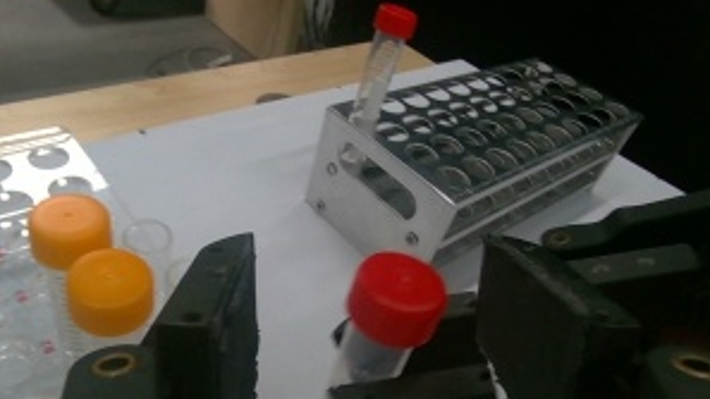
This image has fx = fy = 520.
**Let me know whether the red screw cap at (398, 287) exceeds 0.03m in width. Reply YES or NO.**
NO

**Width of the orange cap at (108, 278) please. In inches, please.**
Probably around 0.7in.

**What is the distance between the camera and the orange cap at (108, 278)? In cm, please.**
Roughly 12.6cm from the viewpoint.

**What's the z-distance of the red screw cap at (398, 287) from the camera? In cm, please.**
11.3cm or so.

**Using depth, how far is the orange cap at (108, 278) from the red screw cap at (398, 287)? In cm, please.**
Close to 7.0cm.

